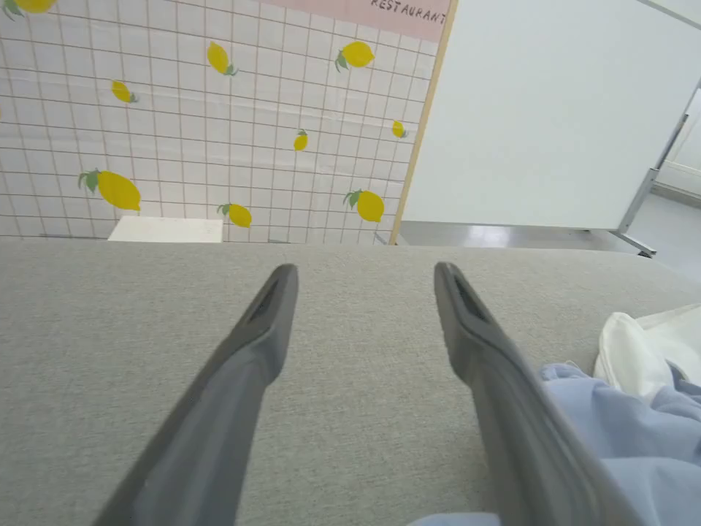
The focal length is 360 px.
Say the depth of the garment near <688, 438>. Answer in cm. Round it. Use a full sentence. The garment near <688, 438> has a depth from the camera of 20 cm.
distance camera the spot at pixel <137, 162>
Answer in cm. Round it. Use a full sentence. The distance from the camera to the spot at pixel <137, 162> is 76 cm.
Camera distance of the spot at pixel <187, 49>, in cm? Round it. Use a full sentence. The depth of the spot at pixel <187, 49> is 68 cm.
Tell me which of the spot at pixel <364, 270> and the spot at pixel <34, 98> sits nearer to the lens. Use a full sentence. Out of the spot at pixel <364, 270> and the spot at pixel <34, 98>, closest to the camera is the spot at pixel <364, 270>.
please estimate depth for the spot at pixel <280, 492>
Answer in cm. Round it. Use a full sentence. The distance from the camera to the spot at pixel <280, 492> is 18 cm.
what is distance of the spot at pixel <113, 154> to the camera
Answer in cm. Round it. Use a full sentence. Measured from the camera, the spot at pixel <113, 154> is 74 cm away.
From this vantage point, how far off is the spot at pixel <4, 410>, in cm? Round it. Use a full sentence. Relative to the camera, the spot at pixel <4, 410> sits at a depth of 19 cm.
